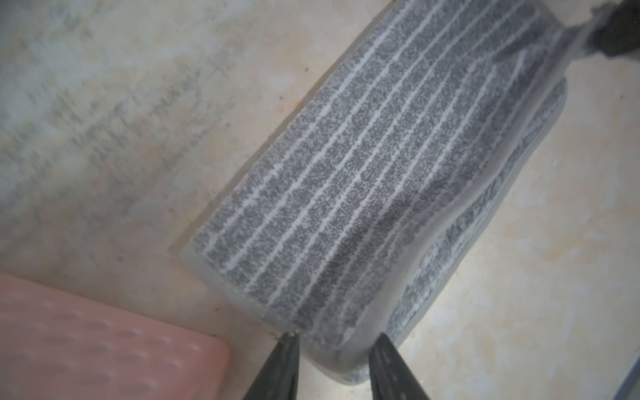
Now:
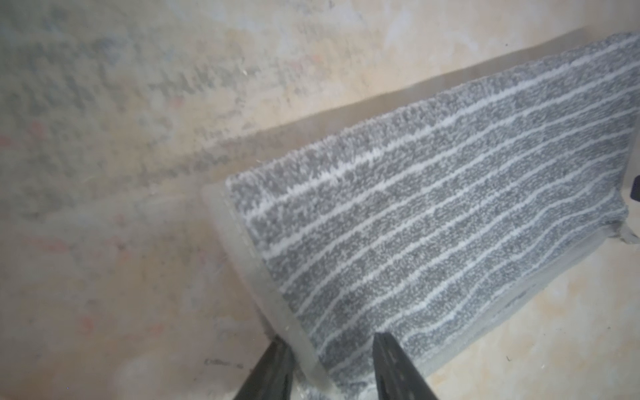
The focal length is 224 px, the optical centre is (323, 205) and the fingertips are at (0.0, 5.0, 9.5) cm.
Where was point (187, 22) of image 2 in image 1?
[152, 69]
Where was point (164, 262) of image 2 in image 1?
[198, 208]
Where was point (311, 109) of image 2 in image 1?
[242, 73]
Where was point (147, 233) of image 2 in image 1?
[181, 196]
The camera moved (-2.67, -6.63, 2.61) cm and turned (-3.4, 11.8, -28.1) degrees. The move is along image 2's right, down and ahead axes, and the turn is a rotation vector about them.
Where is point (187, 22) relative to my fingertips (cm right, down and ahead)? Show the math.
Same point in image 1: (152, 69)
Lens distortion: small
Without the rotation = (152, 69) rotated by (3.4, -11.8, 28.1) degrees = (171, -69)
Disparity in y = -69 − 22 = -91 px
Pixels from centre = -69 − 205 = -274 px
Depth = (focal length × move down − pixels from centre × move ahead) ÷ disparity = (224 × (-6.63) − (-274) × 2.61) ÷ (-91) = (-1485.12 − (-715.14)) ÷ (-91) = -769.98 ÷ (-91) = 8.5 cm
Right of the camera ≈ -5.2 cm
Down from the camera ≈ -6.5 cm
Offset = (right, down, depth) − fingertips = (-5.2, -6.5, 8.5) − (0.0, 5.0, 9.5) = (-5.2, -11.5, -1.0) cm
Between the fingers? no
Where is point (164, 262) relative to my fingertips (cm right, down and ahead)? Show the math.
Same point in image 1: (198, 208)
Lens distortion: small
Without the rotation = (198, 208) rotated by (3.4, -11.8, 28.1) degrees = (149, 113)
Disparity in y = 113 − 262 = -149 px
Pixels from centre = 113 − 205 = -92 px
Depth = (focal length × move down − pixels from centre × move ahead) ÷ disparity = (224 × (-6.63) − (-92) × 2.61) ÷ (-149) = (-1485.12 − (-240.12)) ÷ (-149) = -1245 ÷ (-149) = 8.4 cm
Right of the camera = (x − centre x) × depth ÷ focal length = (164 − 323) × 8.4 ÷ 224 = -6.0 cm
Down from the camera = (y − centre y) × depth ÷ focal length = (262 − 205) × 8.4 ÷ 224 = 2.1 cm
Offset = (right, down, depth) − fingertips = (-6.0, 2.1, 8.4) − (0.0, 5.0, 9.5) = (-6.0, -2.9, -1.1) cm
Between the fingers? no
